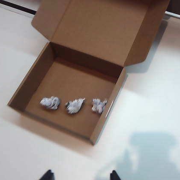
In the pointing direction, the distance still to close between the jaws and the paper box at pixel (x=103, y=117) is 26.0 cm.
